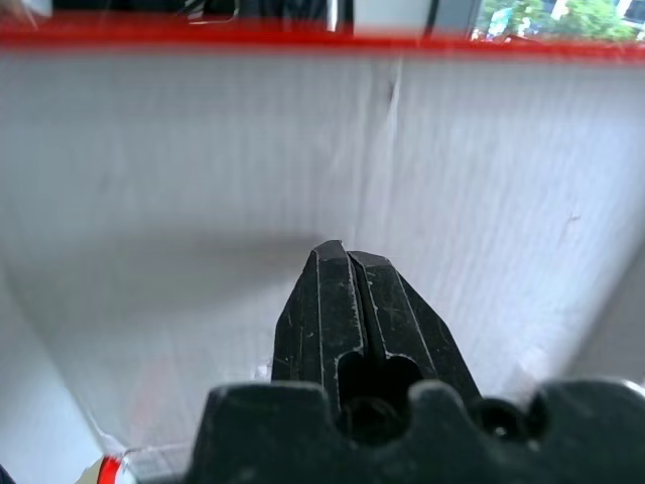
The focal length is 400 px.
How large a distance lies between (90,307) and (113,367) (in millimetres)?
28

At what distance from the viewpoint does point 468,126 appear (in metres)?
0.103

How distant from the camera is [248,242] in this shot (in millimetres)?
106

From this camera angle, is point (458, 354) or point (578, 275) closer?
point (458, 354)

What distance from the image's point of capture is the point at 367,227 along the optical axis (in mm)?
112

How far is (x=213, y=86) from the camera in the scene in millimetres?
84

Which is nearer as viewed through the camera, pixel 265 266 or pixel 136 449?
pixel 265 266

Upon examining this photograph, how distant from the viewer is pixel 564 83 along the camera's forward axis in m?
0.098

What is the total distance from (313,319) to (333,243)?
2.6cm

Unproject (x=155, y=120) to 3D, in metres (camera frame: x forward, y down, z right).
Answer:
(0.088, -0.027, -0.036)

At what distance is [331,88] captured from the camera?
0.089 m

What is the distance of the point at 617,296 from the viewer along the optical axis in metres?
0.156

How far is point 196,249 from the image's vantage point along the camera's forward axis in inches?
4.08

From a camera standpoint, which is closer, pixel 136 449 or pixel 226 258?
pixel 226 258

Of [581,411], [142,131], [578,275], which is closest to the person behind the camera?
[581,411]

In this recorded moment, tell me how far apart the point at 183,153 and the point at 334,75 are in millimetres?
39

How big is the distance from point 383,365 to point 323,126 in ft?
0.186

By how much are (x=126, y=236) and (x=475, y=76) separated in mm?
94

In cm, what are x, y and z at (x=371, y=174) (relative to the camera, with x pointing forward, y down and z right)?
(10.3, -1.7, 1.4)

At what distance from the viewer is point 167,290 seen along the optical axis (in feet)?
0.361

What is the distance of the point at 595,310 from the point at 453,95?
11.9 centimetres

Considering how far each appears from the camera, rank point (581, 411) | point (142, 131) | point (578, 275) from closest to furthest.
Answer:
point (581, 411)
point (142, 131)
point (578, 275)

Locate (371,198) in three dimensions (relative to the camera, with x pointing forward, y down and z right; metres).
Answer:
(0.107, -0.012, 0.015)
